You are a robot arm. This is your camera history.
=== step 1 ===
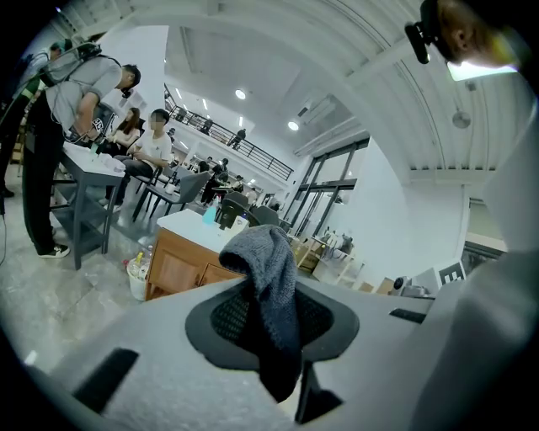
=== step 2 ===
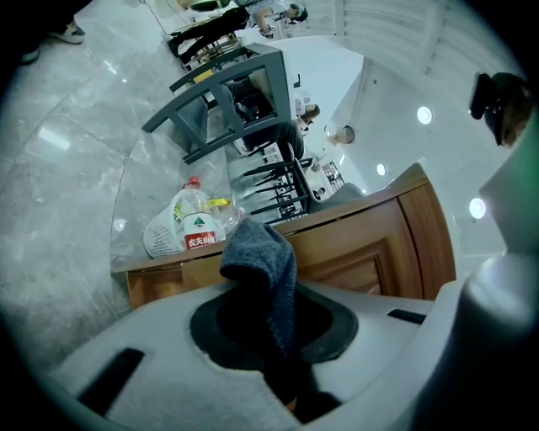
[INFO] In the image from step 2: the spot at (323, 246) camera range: 0.4 feet
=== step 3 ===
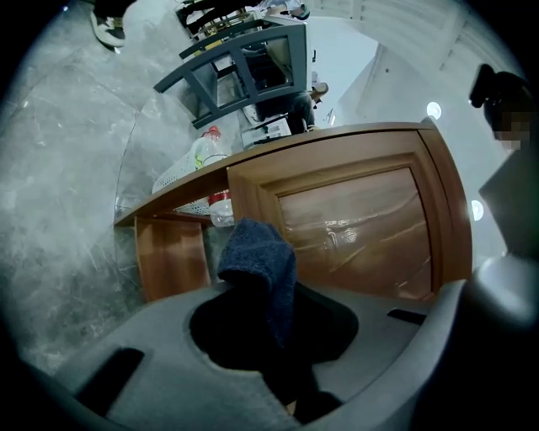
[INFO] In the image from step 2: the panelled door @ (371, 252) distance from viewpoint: 0.4 feet
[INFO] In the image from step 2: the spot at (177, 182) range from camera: 2.1 feet
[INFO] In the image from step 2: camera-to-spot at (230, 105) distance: 1.7 feet
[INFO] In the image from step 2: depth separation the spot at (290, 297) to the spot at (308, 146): 3.6 feet
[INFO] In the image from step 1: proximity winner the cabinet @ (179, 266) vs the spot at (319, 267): the cabinet @ (179, 266)
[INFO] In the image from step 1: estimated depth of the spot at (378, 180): 7.4 feet
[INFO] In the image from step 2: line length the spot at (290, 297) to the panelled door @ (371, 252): 0.3 feet
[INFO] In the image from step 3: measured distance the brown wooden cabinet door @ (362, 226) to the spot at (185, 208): 1.4 feet
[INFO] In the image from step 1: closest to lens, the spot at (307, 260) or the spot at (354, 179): the spot at (307, 260)
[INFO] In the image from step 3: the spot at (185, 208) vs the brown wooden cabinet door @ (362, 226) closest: the brown wooden cabinet door @ (362, 226)
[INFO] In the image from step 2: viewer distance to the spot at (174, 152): 2.1 feet
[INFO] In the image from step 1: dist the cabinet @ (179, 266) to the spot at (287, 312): 2.2 feet
